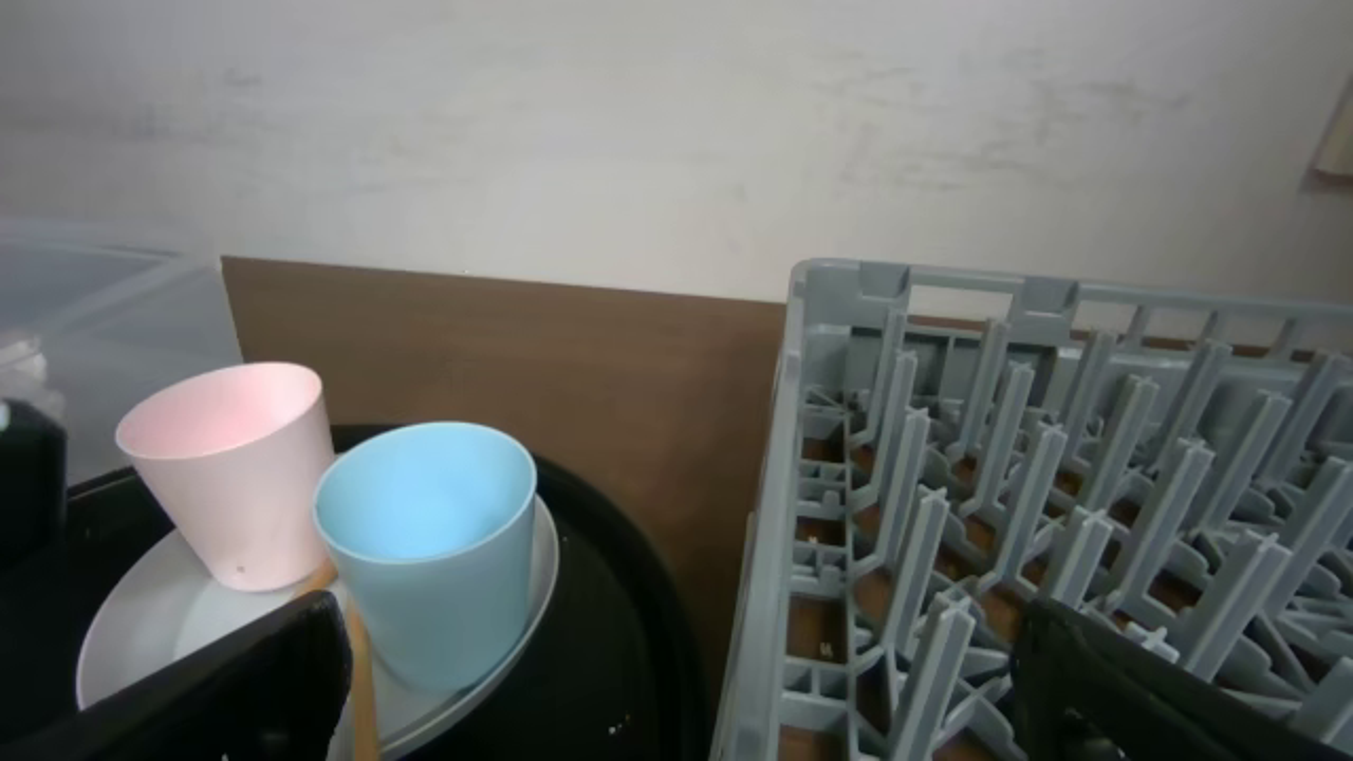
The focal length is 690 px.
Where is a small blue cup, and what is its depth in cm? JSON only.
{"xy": [425, 497], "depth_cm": 27.8}
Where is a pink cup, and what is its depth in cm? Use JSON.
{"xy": [246, 510], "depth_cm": 27.7}
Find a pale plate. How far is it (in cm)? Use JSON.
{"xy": [172, 611], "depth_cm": 29.4}
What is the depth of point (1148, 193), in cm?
52.8
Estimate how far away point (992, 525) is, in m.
0.348
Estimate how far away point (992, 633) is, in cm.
28.1
